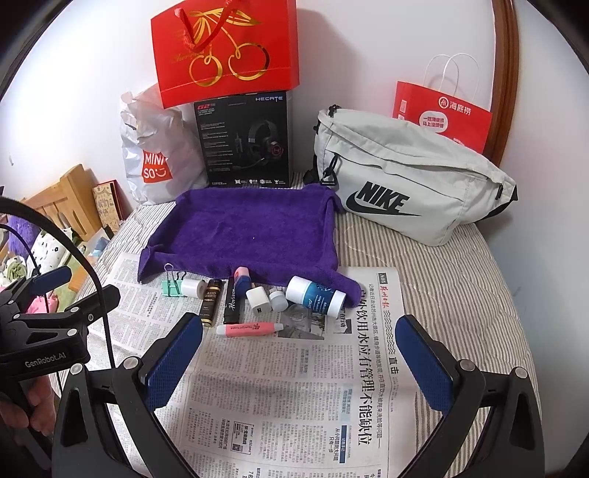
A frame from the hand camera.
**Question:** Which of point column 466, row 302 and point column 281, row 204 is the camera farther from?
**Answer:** Point column 281, row 204 lies farther out.

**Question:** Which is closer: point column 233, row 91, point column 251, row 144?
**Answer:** It's point column 233, row 91.

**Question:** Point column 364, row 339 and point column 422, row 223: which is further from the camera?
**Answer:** Point column 422, row 223 sits farther back.

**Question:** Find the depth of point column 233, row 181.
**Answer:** I'd estimate 52.5cm.

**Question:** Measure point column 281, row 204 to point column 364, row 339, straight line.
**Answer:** Best guess: 30.9cm.

